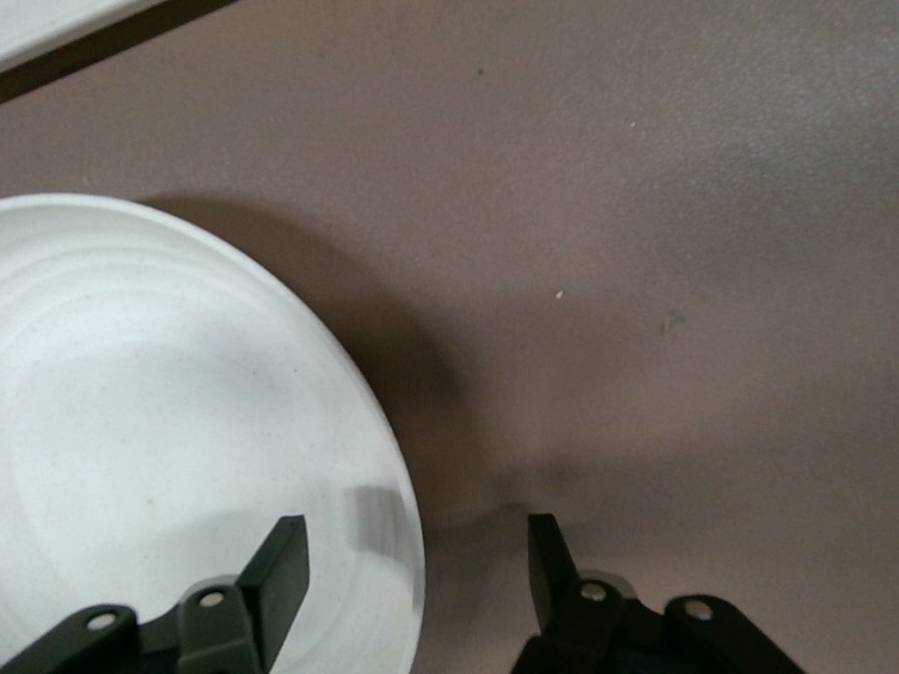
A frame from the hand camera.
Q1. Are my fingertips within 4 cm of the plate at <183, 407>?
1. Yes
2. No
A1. 2. No

